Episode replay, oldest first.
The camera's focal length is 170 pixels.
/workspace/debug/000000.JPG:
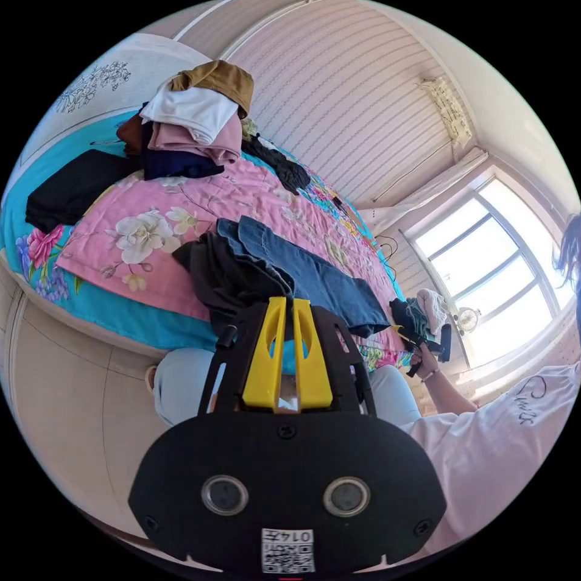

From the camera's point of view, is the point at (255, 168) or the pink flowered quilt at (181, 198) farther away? the point at (255, 168)
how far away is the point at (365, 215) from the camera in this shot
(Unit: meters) 2.32 m
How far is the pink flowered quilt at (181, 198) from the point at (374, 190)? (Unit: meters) 2.73 m
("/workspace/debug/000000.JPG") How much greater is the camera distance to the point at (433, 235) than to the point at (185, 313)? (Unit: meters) 1.72 m
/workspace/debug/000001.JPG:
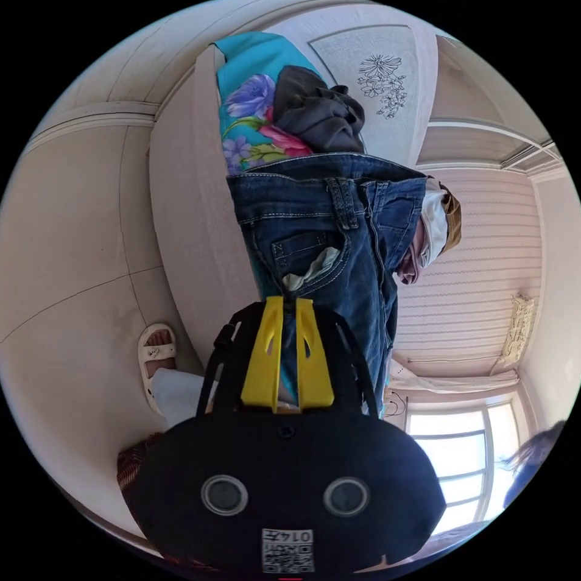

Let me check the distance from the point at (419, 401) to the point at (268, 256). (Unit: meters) 3.20 m
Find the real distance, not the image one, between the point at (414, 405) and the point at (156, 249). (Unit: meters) 3.46 m
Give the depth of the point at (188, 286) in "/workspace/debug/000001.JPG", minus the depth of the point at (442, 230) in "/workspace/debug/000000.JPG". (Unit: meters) -1.52 m
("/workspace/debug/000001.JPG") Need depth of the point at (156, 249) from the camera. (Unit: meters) 0.54 m
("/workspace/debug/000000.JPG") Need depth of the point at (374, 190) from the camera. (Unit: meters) 2.19 m
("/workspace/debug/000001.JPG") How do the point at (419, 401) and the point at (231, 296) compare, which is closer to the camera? the point at (231, 296)
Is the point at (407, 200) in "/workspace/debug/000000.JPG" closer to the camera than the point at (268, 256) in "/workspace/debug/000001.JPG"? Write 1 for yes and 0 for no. 0
